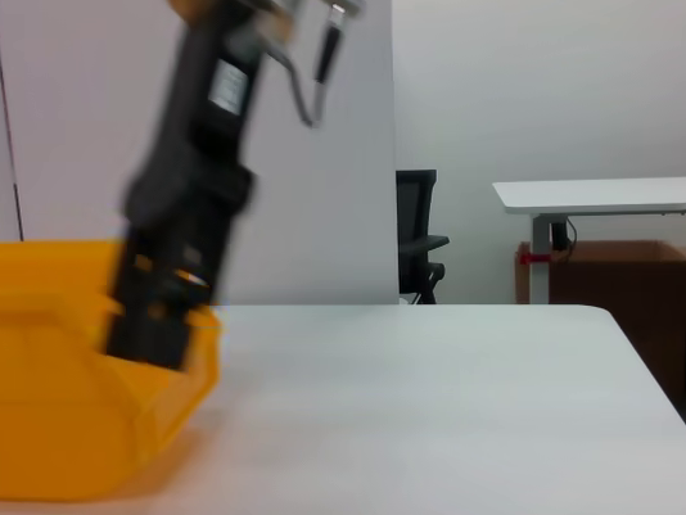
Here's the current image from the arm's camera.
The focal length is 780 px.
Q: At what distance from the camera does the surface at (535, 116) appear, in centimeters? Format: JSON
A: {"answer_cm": 266.4}
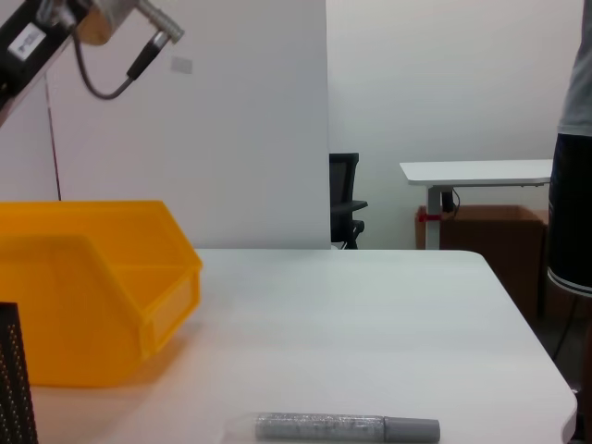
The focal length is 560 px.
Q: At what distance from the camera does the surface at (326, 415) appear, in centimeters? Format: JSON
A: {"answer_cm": 35.3}
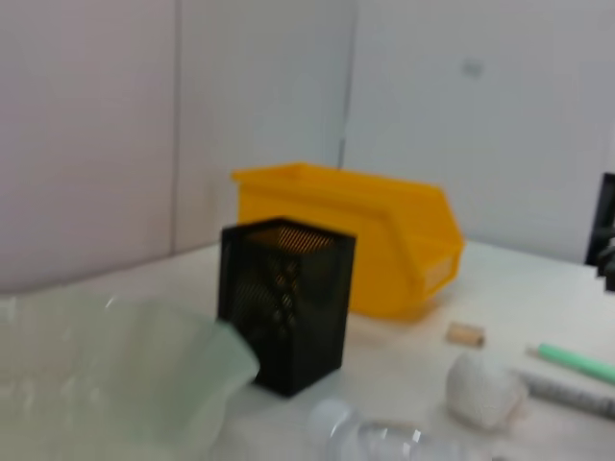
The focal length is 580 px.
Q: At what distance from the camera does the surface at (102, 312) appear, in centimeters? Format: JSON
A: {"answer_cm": 41.3}
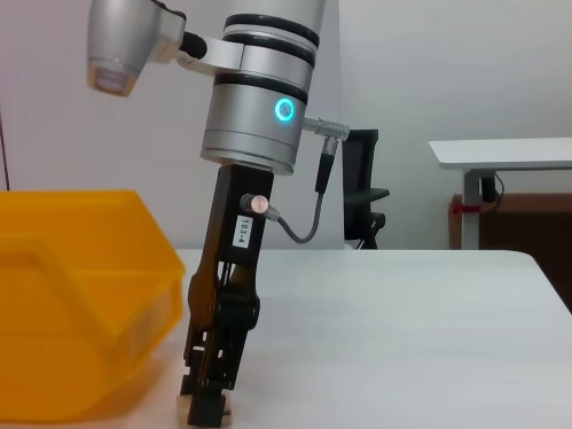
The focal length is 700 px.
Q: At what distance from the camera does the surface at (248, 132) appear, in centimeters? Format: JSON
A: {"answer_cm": 38.1}
